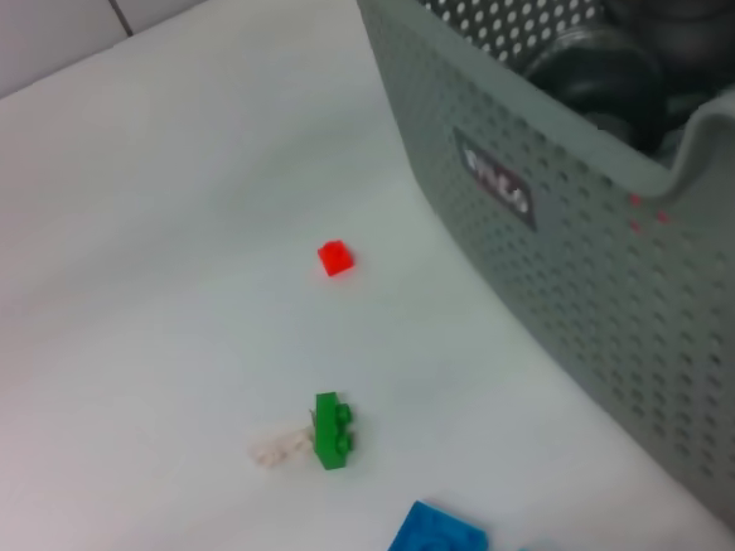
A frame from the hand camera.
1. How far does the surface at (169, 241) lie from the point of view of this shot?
488 mm.
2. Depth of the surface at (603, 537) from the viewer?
284 mm.
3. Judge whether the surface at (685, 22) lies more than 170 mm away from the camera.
Yes.
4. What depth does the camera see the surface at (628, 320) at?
242 mm.
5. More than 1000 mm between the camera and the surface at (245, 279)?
No.
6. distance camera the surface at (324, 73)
576 mm.
